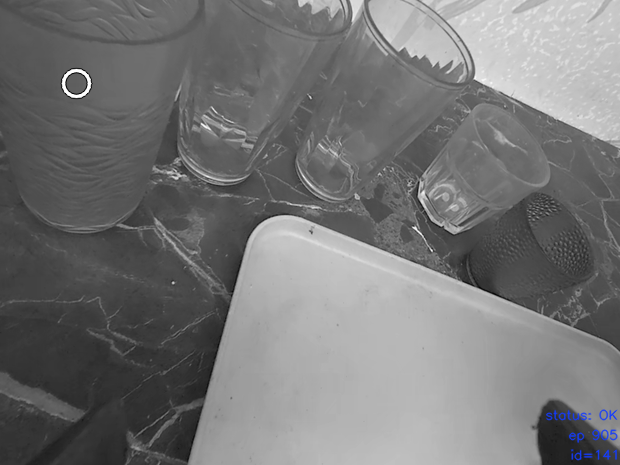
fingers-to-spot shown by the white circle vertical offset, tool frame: 5.4 cm up
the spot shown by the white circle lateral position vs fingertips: 9.3 cm to the left
